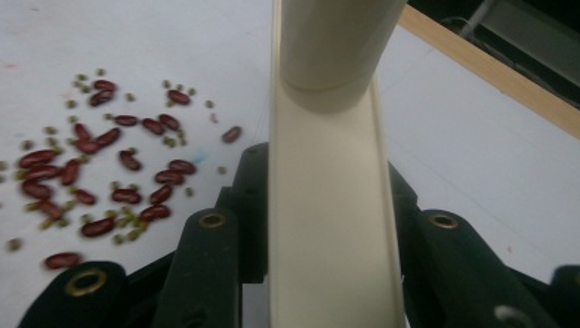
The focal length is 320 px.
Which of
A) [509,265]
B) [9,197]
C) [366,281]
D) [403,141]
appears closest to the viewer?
[366,281]

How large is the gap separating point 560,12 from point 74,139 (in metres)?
1.596

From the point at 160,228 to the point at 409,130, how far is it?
0.192 m

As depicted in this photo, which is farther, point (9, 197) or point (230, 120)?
point (230, 120)

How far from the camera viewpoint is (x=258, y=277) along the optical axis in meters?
0.075

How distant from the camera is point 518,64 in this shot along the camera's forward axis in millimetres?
1387

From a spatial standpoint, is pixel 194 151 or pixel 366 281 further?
pixel 194 151

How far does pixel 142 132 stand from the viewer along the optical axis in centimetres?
19.7

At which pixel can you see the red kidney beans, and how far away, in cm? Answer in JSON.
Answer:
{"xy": [129, 161], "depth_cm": 18.3}

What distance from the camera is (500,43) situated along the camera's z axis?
1.372 m

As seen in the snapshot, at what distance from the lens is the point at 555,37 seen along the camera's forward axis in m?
1.230

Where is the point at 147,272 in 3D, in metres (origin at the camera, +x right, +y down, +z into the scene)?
(-0.030, 0.023, 0.067)

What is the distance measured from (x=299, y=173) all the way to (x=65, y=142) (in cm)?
16.5

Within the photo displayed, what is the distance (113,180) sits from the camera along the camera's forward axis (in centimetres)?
17.4

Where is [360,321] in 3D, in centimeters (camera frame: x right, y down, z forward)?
(1.4, 3.2, 6.5)

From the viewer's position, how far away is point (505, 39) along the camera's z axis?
1340mm

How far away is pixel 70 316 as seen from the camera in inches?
2.00

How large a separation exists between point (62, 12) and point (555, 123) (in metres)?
0.443
